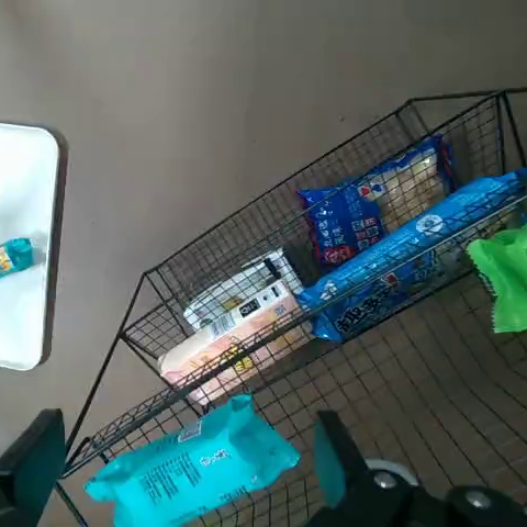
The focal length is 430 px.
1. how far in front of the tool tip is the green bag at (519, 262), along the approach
approximately 60 millimeters
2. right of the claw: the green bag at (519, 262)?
yes
